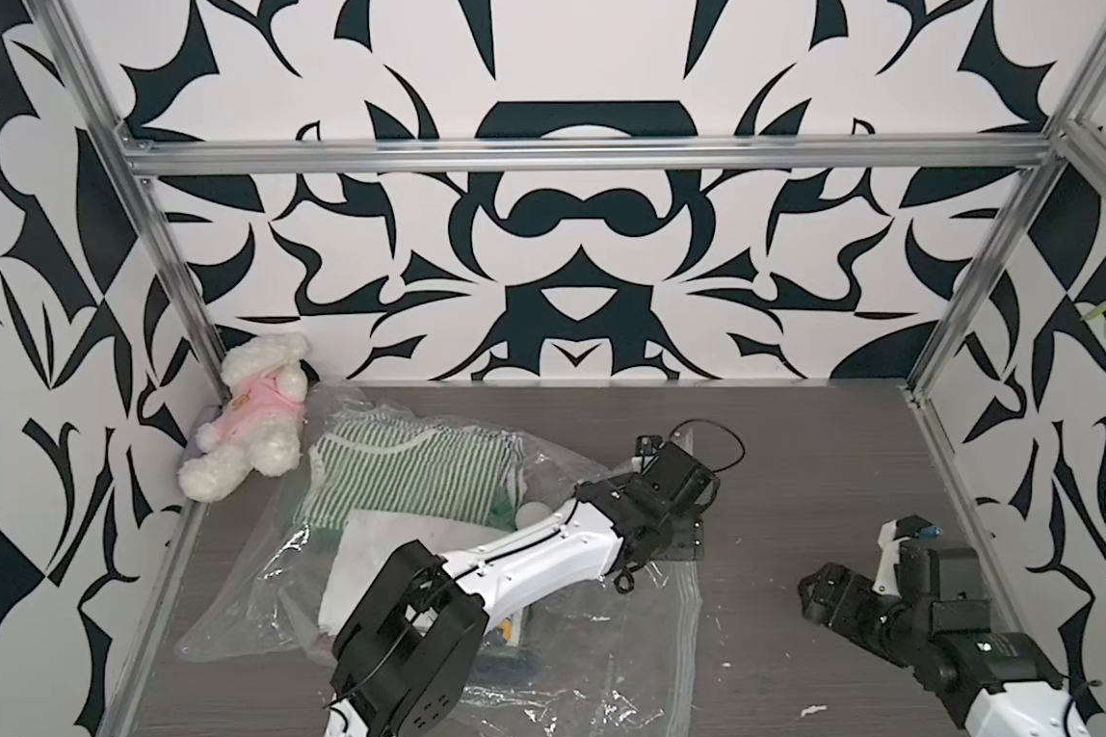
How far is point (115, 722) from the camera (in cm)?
92.2
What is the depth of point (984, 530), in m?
1.109
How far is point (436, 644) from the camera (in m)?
0.522
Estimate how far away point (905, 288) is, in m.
1.127
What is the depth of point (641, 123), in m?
0.935
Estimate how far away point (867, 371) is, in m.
1.245
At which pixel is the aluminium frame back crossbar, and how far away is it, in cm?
(290, 152), 95.6 cm
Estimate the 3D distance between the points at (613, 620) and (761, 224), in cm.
60.0
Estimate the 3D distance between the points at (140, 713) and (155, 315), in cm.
55.4
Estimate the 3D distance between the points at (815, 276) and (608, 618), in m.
0.613
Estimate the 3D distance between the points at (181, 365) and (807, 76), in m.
0.972
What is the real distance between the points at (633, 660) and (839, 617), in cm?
26.5
